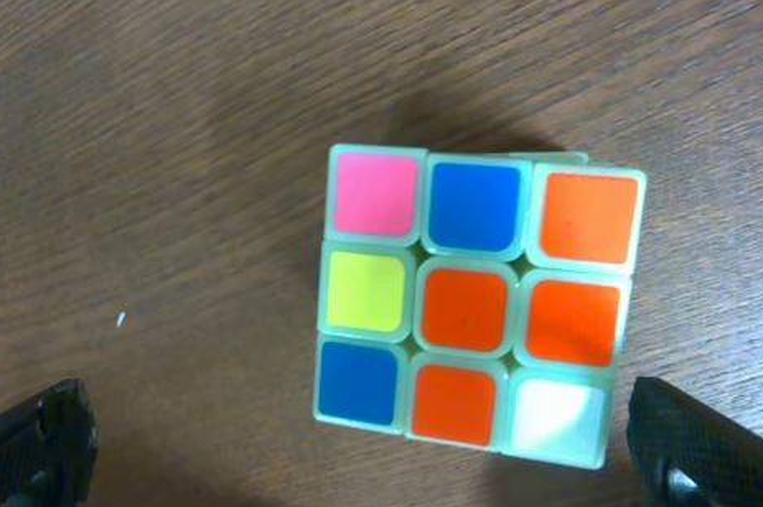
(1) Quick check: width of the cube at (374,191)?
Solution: 0.018 meters.
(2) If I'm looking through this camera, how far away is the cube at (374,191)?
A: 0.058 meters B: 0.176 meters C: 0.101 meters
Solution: C
